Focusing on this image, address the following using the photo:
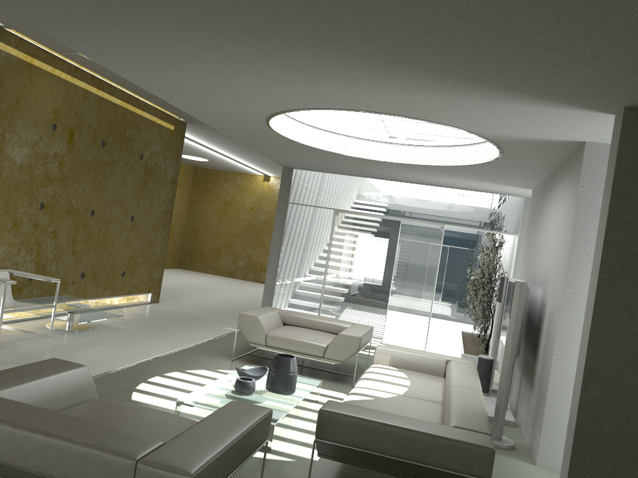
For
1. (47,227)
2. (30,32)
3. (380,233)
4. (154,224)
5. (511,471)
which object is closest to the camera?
(511,471)

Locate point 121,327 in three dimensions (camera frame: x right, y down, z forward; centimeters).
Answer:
(-264, 119, 740)

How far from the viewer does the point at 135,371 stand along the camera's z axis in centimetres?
544

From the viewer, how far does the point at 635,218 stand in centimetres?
349

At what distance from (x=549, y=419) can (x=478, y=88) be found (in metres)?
2.77

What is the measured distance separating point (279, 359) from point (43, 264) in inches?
157

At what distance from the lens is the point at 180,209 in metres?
17.1

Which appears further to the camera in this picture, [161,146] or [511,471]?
[161,146]

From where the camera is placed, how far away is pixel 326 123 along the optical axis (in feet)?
22.0

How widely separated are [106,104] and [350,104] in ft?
15.4

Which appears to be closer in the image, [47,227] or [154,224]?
[47,227]

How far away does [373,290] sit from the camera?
29.1ft

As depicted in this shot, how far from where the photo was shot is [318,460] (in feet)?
12.9

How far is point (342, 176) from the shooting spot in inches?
358

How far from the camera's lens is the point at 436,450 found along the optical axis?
3093 mm

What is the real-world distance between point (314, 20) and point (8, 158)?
16.0ft

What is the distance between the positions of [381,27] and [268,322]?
4407mm

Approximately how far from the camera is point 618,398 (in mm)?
3474

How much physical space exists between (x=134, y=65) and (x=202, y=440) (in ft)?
10.1

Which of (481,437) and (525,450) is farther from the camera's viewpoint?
(525,450)

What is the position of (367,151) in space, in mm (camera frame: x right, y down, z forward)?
(618, -1120, 7069)

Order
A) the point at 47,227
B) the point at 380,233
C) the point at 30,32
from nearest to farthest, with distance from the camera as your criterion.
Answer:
1. the point at 30,32
2. the point at 47,227
3. the point at 380,233

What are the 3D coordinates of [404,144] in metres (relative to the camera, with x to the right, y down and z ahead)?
(1.08, -1.20, 7.01)
